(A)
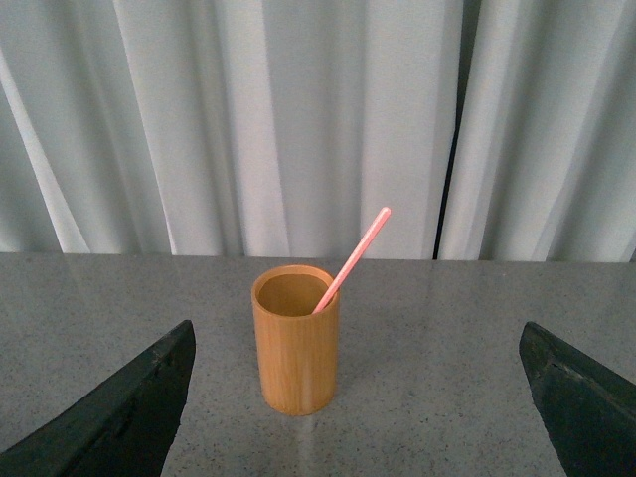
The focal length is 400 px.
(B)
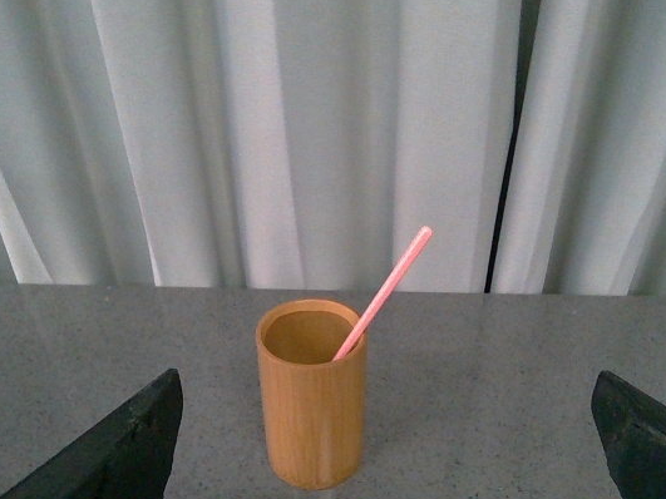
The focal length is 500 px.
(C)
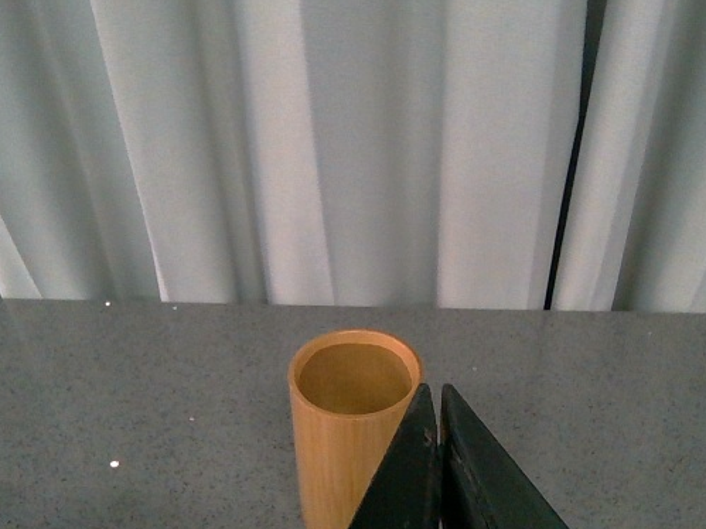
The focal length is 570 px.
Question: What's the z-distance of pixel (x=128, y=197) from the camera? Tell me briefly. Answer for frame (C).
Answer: Relative to the camera, pixel (x=128, y=197) sits at a depth of 64.6 centimeters.

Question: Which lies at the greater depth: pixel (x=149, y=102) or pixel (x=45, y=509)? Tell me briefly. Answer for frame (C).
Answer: Between pixel (x=149, y=102) and pixel (x=45, y=509), the object deeper in the scene is pixel (x=149, y=102).

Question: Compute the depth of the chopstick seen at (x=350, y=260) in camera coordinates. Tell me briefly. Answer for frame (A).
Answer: Seen from the camera, the chopstick seen at (x=350, y=260) lies at a depth of 33.7 centimeters.

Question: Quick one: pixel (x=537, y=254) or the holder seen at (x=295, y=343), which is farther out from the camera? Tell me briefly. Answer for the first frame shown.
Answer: Of the holder seen at (x=295, y=343) and pixel (x=537, y=254), the camera is farther from pixel (x=537, y=254).

